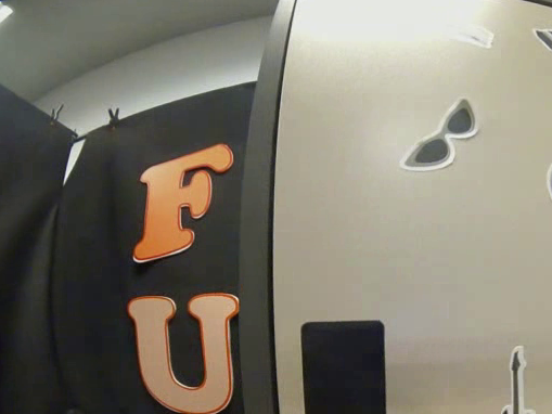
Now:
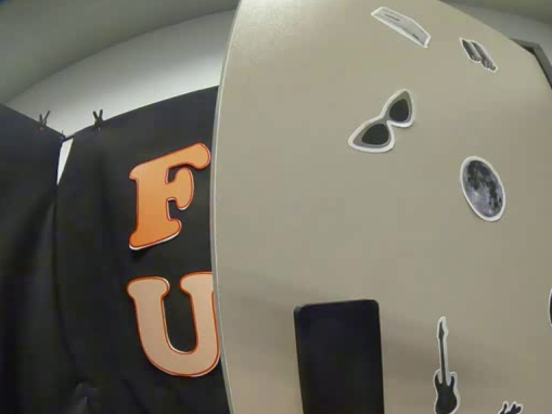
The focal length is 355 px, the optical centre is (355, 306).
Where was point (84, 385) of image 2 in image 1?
[76, 408]
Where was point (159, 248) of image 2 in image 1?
[167, 263]
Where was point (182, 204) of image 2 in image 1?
[197, 211]
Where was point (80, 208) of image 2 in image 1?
[85, 214]
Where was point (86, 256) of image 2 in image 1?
[87, 267]
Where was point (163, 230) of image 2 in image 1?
[173, 241]
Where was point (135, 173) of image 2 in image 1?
[146, 176]
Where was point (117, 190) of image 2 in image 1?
[126, 194]
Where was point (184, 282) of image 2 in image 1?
[193, 304]
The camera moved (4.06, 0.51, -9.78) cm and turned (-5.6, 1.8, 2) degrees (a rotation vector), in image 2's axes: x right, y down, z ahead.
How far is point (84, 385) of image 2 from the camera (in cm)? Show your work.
Same point in image 1: (76, 408)
Lens distortion: too large to triangulate
Depth ≈ 76.7 cm
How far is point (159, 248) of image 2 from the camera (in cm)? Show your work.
Same point in image 1: (167, 263)
Lens distortion: too large to triangulate
Depth ≈ 79.6 cm
